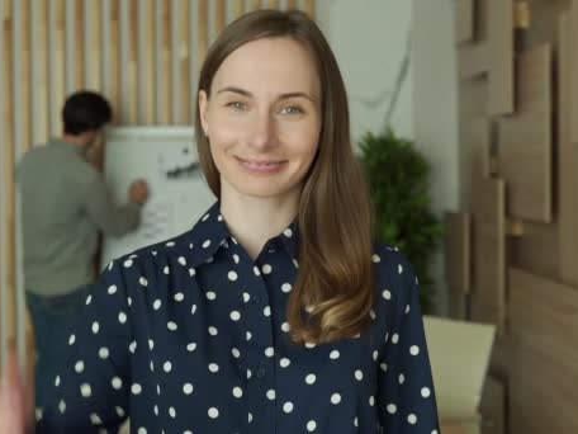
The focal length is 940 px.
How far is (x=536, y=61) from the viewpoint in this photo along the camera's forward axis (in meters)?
3.57

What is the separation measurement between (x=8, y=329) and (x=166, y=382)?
4.00 meters

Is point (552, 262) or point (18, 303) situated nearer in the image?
point (552, 262)

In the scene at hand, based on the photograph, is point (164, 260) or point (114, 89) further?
point (114, 89)

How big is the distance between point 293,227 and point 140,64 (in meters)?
3.82

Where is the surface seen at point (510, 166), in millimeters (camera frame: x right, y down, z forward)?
(941, -213, 4021)

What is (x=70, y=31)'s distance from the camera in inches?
199

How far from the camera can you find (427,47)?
5.02 m

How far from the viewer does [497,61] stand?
13.3 ft

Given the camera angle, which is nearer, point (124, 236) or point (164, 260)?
point (164, 260)

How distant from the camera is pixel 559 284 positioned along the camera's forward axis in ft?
11.0

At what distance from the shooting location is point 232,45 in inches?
54.0

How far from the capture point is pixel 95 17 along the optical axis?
16.3ft

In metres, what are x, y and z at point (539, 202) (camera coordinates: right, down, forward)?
(0.95, -0.06, 3.58)

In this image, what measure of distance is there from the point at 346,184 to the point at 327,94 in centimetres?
15

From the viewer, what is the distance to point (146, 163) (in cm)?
492

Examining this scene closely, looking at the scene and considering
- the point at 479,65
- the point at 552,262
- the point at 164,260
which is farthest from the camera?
the point at 479,65

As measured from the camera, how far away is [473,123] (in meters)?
4.58

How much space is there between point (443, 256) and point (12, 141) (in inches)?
94.1

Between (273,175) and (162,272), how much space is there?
216mm

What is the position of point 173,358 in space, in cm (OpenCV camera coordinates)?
(-16, 20, 132)

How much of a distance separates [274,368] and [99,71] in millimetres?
3889

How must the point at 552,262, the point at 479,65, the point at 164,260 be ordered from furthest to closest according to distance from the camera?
1. the point at 479,65
2. the point at 552,262
3. the point at 164,260
